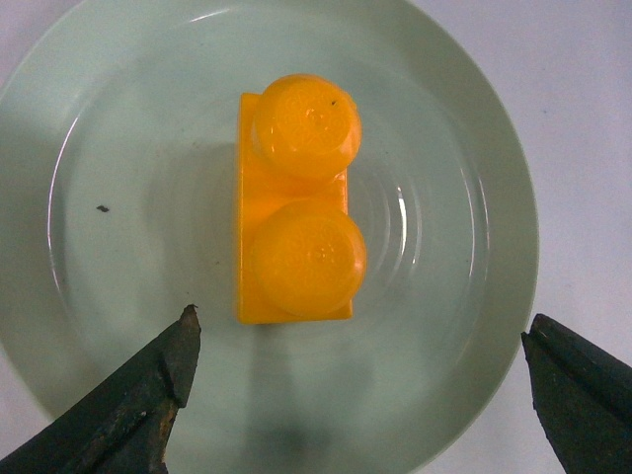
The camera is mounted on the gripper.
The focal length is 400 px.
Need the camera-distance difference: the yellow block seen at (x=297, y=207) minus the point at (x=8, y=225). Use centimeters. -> Estimated -2.4 cm.
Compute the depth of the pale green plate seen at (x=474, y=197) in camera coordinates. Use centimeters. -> It's 16.1 cm away.
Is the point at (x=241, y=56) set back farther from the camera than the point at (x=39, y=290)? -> Yes
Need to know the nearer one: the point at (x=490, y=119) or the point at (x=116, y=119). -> The nearer one is the point at (x=116, y=119).
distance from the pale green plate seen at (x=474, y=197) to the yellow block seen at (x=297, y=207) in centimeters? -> Around 9.8 cm.
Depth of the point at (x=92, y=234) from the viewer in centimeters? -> The point at (x=92, y=234) sits about 12.2 cm away.
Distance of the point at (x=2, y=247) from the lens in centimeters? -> I'd say 11.2 cm.
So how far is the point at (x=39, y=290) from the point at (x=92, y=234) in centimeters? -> Approximately 2.2 cm.
